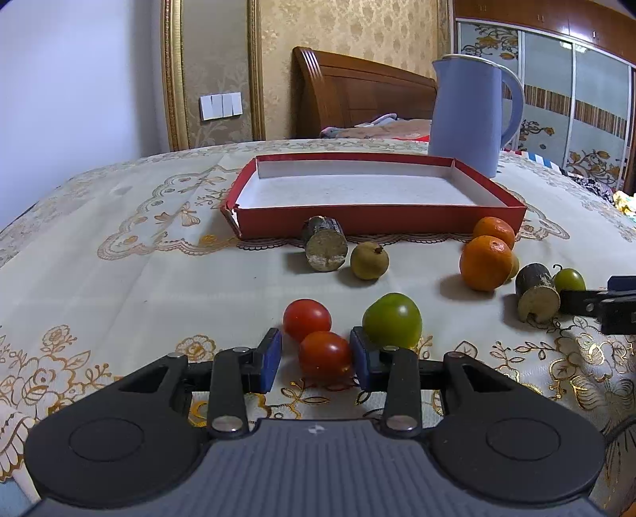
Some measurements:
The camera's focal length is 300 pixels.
Query: Which one is closer to the lens, the spot at pixel <148, 167> or the spot at pixel <561, 298>, in this image?
Result: spot at pixel <561, 298>
Query: Give me the range from the camera to the spot at pixel <375, 212>. Give it in cm.
Result: 26.2
Query: what's the gap in depth from the spot at pixel <297, 178> to the spot at pixel <187, 129>
Give it in cm.
Result: 46.4
